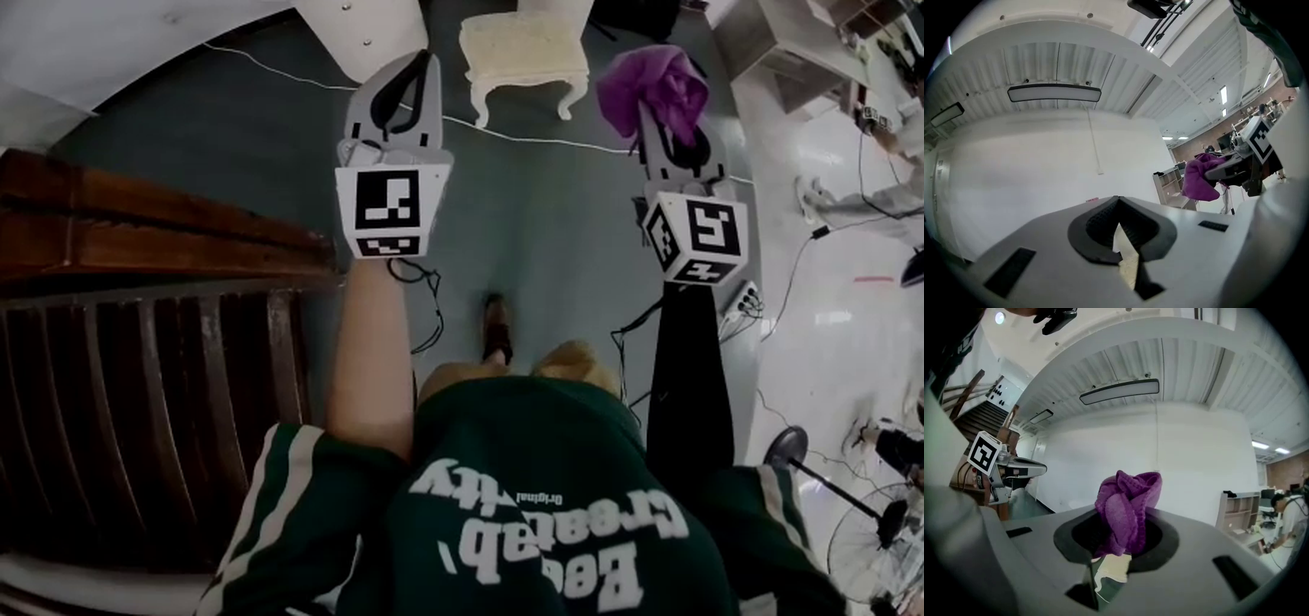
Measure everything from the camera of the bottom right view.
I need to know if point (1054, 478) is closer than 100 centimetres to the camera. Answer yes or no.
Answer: No
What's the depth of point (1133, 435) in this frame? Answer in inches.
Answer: Approx. 57.3 inches
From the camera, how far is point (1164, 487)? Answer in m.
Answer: Approx. 1.109 metres
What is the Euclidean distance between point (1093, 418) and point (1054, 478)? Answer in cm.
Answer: Approx. 165.5 centimetres
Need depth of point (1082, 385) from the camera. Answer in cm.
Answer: Approx. 132.4 centimetres
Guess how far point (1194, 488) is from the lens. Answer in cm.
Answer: Approx. 96.2 centimetres
